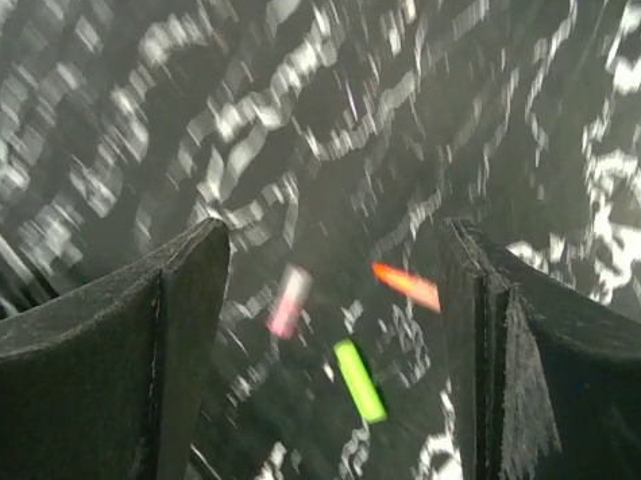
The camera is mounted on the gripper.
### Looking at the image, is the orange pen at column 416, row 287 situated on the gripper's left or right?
right

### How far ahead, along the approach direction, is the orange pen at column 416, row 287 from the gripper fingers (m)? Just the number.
0.060

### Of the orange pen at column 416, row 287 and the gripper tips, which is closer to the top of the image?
the gripper tips

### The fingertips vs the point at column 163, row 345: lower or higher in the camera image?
higher

